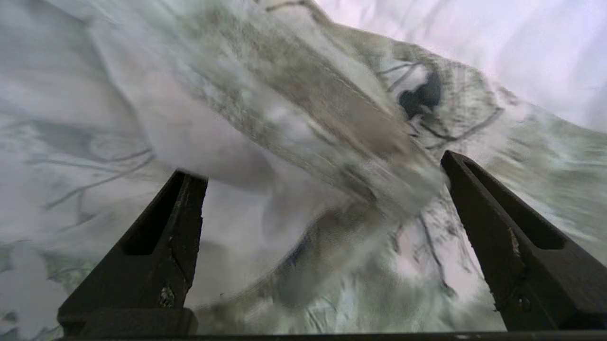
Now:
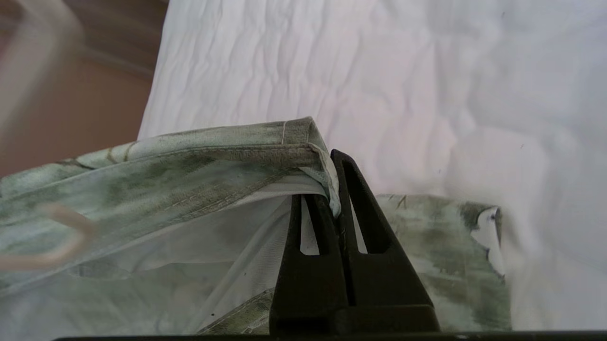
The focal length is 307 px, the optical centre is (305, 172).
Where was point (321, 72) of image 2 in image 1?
out of view
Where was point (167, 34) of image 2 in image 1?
out of view
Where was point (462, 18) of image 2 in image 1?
out of view
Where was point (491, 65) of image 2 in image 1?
out of view
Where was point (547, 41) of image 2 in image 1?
out of view
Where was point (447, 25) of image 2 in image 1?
out of view
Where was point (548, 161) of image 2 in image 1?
out of view
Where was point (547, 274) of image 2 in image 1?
out of view
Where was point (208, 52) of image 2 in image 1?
out of view
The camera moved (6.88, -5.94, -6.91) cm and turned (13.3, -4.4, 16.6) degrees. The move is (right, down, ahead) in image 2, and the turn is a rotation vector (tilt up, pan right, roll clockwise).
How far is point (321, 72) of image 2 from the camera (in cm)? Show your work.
Match in image 1: out of view, so can't triangulate
Depth ≈ 32.6 cm
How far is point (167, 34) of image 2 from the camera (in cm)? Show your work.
Match in image 1: out of view, so can't triangulate
Depth ≈ 69.5 cm
